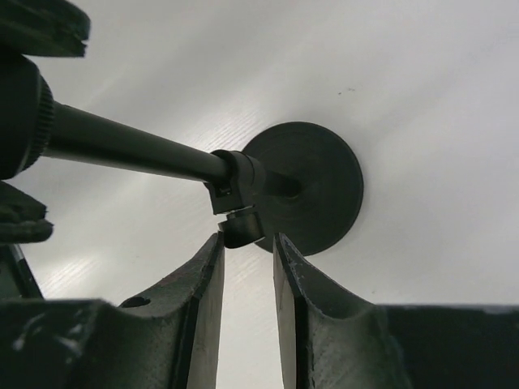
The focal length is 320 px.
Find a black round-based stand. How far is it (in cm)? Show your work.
Position in the image: (305, 151)
Opposite edges: (297, 123), (315, 253)
Size in pixels = sqrt((315 - 297)^2 + (253 - 123)^2) = 131 px
True size ≈ 11.0 cm
Distance from the camera = focal length * true size / size in pixels = 320 * 11.0 / 131 = 26.9 cm
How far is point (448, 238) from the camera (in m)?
0.24
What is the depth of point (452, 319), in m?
0.03
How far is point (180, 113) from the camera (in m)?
0.31
